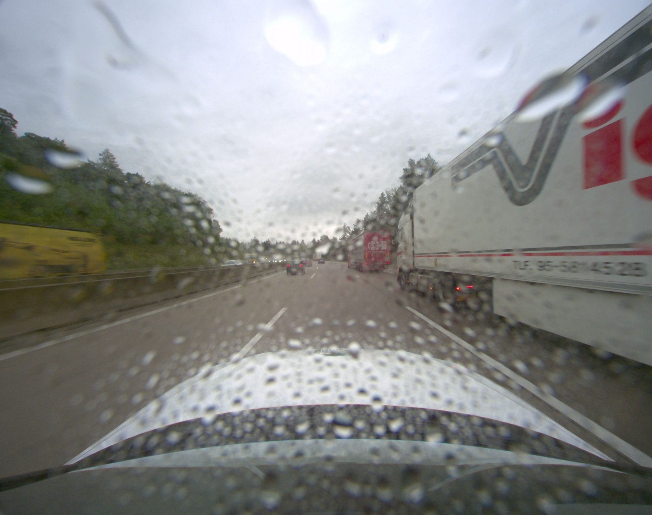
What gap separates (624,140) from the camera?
2679 millimetres

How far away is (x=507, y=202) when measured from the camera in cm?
443

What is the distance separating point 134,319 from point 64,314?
1.41 meters

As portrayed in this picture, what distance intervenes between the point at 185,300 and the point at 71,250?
48.1 feet

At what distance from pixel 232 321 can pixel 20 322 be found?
4235 millimetres

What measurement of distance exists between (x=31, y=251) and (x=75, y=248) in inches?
102

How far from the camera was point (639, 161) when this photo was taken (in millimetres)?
2554

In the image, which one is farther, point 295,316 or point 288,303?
point 288,303

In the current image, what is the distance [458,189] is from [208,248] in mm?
78275

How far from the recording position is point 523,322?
3751 millimetres

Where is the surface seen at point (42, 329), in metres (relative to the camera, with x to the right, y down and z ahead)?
(-6.50, 1.64, 5.50)

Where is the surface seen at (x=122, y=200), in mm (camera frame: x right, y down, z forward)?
(-59255, -15523, 69431)

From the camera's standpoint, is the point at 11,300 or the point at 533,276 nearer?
the point at 533,276

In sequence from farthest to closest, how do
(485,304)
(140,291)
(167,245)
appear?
(167,245) > (140,291) > (485,304)

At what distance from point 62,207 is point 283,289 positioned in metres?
60.3

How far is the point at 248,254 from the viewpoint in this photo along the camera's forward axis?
71.5 metres

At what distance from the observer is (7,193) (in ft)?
116

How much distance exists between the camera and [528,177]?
3971 mm

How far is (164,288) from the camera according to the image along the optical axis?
9760 millimetres

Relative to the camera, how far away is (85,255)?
18.0 m

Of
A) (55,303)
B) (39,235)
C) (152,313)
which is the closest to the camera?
(55,303)

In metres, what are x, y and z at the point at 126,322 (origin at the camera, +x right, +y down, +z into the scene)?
(-5.15, 1.66, 6.17)

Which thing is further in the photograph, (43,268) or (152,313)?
(43,268)
